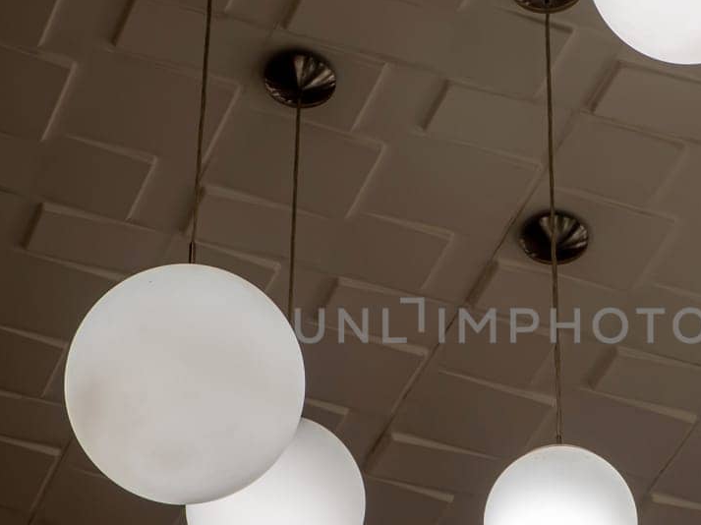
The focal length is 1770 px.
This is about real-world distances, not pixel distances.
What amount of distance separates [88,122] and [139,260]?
318 millimetres

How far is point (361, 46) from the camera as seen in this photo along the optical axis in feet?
9.95

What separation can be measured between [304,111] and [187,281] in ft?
3.89

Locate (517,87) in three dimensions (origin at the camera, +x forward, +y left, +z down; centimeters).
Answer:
(306, -29, -30)

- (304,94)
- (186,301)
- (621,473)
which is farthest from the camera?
(621,473)

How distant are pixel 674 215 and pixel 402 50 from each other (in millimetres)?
606

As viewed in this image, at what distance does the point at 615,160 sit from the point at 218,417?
4.67 feet

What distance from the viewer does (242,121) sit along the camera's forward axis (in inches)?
124

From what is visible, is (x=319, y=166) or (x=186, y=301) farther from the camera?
(x=319, y=166)

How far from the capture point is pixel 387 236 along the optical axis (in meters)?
3.29

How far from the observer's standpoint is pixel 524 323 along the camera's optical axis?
3.41 metres

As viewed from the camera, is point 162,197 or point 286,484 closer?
point 286,484

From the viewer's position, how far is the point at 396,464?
3.67m

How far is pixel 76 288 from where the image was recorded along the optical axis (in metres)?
3.40

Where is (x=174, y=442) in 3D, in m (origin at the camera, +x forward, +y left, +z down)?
(1.91, 0.19, 0.19)

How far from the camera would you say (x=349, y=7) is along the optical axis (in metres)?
2.99

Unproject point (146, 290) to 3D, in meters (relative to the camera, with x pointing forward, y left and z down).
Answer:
(1.97, 0.22, 0.03)

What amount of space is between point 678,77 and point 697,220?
32cm

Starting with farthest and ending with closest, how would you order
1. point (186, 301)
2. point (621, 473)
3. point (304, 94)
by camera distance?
point (621, 473) > point (304, 94) > point (186, 301)

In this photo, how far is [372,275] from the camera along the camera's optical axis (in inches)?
132

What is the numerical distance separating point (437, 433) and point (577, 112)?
0.83 meters

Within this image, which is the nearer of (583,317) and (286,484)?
(286,484)

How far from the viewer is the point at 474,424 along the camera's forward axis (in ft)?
11.8
